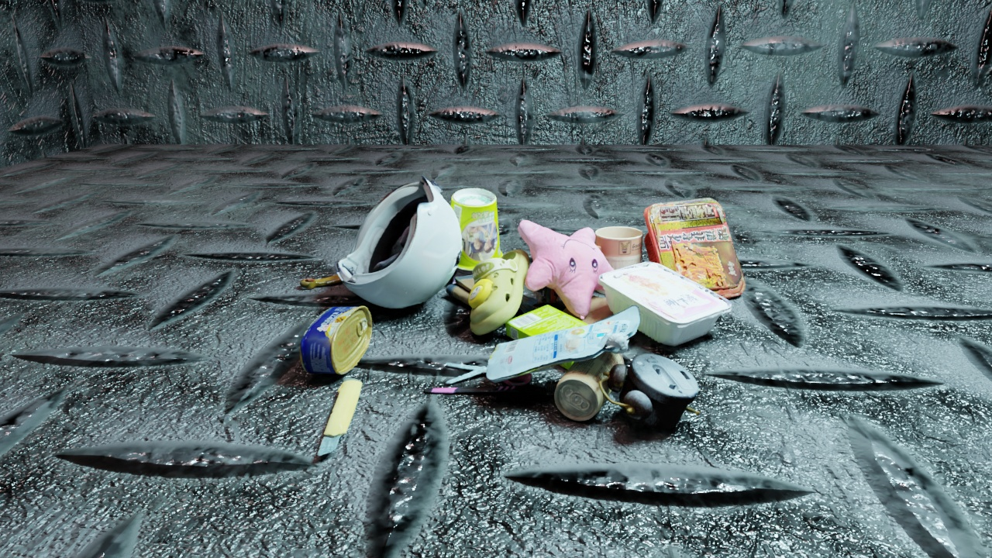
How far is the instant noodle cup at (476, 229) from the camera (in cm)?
128.6
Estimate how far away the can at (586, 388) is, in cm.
87.9
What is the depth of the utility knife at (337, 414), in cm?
85.2
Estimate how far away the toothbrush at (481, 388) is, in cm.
90.8
